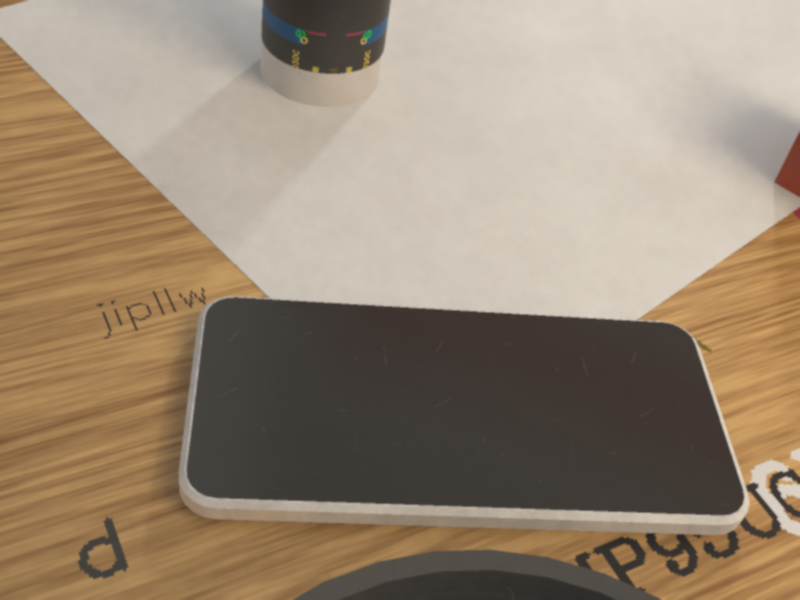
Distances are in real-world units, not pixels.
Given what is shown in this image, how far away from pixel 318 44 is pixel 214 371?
5.72 inches

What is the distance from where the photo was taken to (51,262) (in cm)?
31.6

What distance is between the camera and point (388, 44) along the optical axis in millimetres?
429

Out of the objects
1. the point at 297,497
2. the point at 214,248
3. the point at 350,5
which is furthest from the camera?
the point at 350,5

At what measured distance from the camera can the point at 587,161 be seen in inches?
15.31

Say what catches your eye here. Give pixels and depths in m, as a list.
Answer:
- phone [454, 420]: 0.283 m

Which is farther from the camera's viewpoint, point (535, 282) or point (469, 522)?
point (535, 282)

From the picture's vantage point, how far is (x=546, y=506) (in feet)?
0.87

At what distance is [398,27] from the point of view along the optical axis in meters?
0.44

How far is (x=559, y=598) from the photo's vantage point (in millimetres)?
136

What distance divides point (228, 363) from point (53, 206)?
0.309 ft

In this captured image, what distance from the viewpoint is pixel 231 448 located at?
266 mm

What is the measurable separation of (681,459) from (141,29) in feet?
0.89

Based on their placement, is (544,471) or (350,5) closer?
(544,471)

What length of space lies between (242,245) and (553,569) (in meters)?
0.22

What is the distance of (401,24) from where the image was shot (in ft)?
1.45

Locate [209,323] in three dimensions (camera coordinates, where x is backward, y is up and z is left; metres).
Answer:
(-0.296, -0.007, 0.055)

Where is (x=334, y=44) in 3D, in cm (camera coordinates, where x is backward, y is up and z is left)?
(-37.2, 9.4, 2.4)
